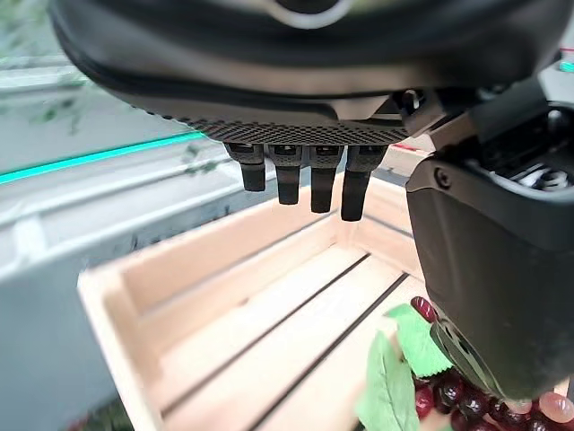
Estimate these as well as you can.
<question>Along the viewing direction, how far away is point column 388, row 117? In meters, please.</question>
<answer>About 0.067 meters</answer>
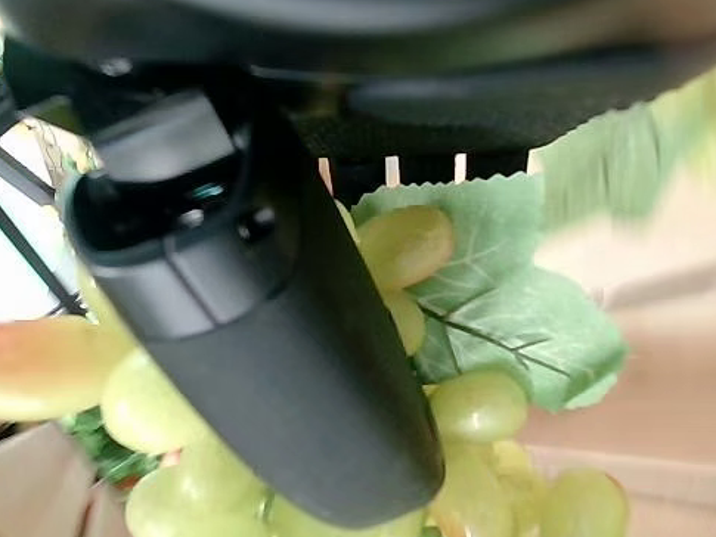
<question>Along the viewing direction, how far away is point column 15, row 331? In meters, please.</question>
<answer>About 0.080 meters</answer>
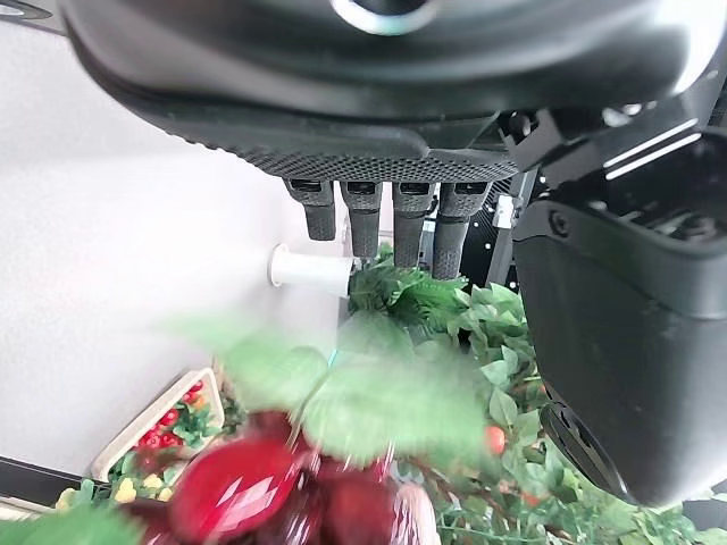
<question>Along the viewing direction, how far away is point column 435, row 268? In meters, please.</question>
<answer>About 0.158 meters</answer>
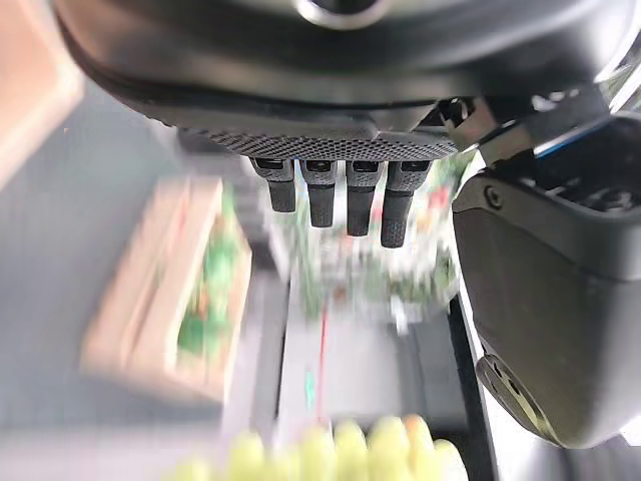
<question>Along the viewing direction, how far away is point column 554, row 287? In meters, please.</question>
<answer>About 0.063 meters</answer>
